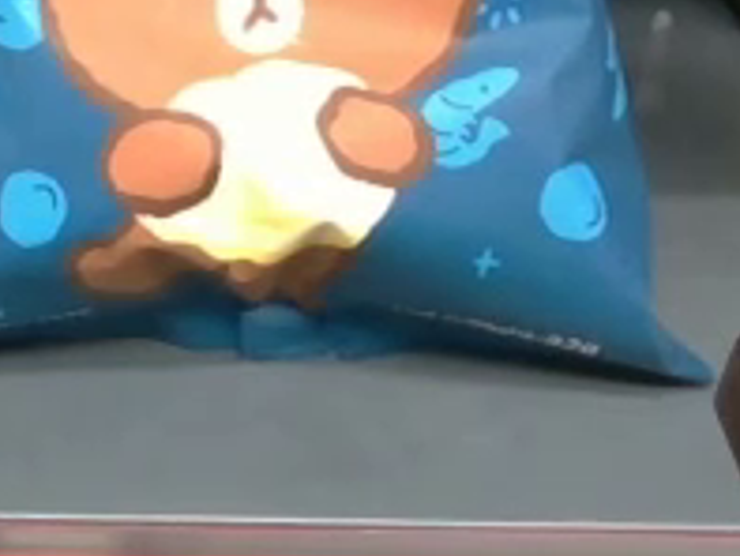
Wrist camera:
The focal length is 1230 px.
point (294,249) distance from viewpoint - 0.249 m
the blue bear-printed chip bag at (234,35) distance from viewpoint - 0.243 m
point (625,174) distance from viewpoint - 0.270 m
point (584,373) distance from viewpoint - 0.288 m
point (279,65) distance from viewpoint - 0.244 m
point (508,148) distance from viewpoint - 0.252 m
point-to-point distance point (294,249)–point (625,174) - 0.072 m
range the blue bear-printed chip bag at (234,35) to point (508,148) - 0.058 m
